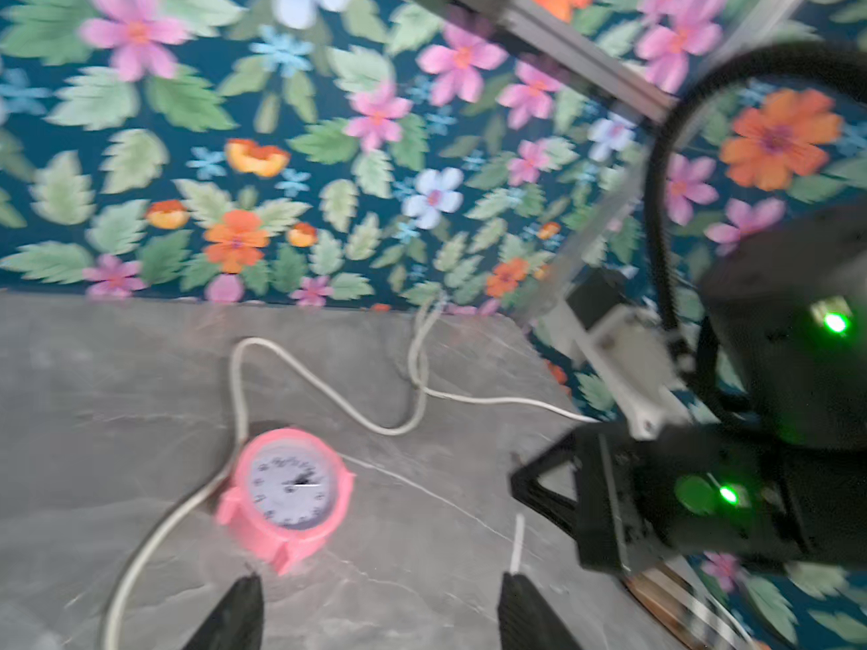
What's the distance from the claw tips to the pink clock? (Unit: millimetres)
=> ~309 millimetres
